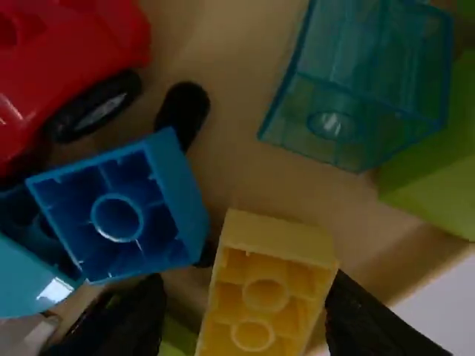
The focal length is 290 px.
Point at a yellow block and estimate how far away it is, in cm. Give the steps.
Position in the image: (256, 297)
Opposite edges: (211, 281), (324, 306)
Apparent size = √((324 - 211)² + (306 - 281)²) = 116 px
Actual size ≈ 3.1 cm
Depth = focal length × actual size / apparent size = 290 × 3.1 / 116 = 7.8 cm
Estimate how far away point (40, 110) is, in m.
0.058
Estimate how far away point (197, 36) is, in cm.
7.8
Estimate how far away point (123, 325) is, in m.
0.064
